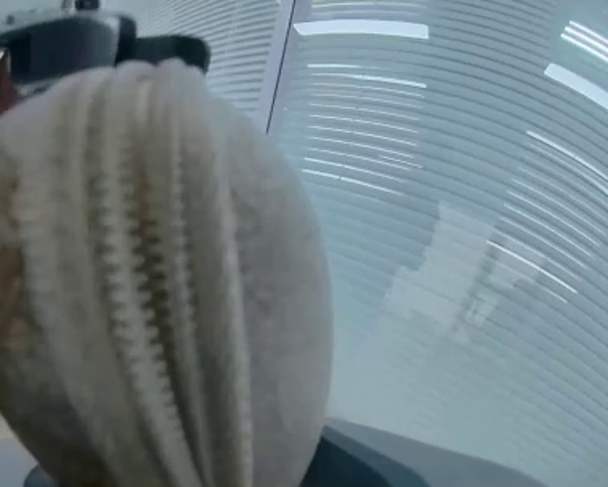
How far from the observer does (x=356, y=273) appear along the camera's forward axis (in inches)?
17.80

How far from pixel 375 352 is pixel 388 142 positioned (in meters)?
0.366

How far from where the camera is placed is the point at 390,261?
0.429 meters

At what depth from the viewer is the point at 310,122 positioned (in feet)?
1.536

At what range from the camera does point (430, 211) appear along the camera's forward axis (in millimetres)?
400

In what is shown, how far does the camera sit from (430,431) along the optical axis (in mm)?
390

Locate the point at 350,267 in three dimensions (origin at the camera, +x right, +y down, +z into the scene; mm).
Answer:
(85, 42, 455)

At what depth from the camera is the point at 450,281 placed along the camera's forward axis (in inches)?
15.36

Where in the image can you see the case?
[138,310]

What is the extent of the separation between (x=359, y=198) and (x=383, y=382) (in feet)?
1.126

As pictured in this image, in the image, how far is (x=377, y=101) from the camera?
1.378ft

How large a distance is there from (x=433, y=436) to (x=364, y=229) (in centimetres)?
42.7

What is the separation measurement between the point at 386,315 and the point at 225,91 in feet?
1.942

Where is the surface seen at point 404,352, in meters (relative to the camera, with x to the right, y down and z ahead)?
(0.192, 0.186, 0.418)

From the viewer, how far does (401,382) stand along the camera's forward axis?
41.9 centimetres
